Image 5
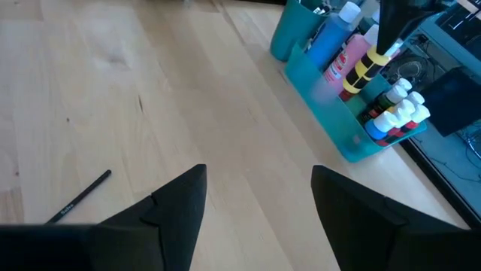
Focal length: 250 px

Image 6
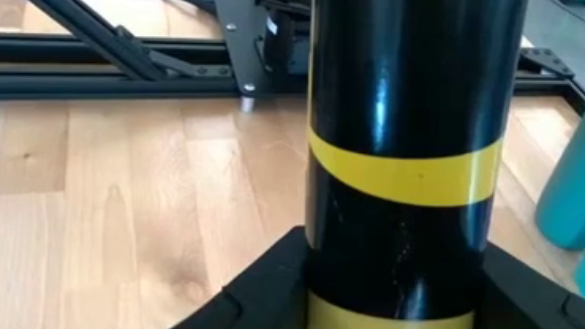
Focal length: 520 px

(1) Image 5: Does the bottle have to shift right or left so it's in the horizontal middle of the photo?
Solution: left
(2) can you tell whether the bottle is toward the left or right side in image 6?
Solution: right
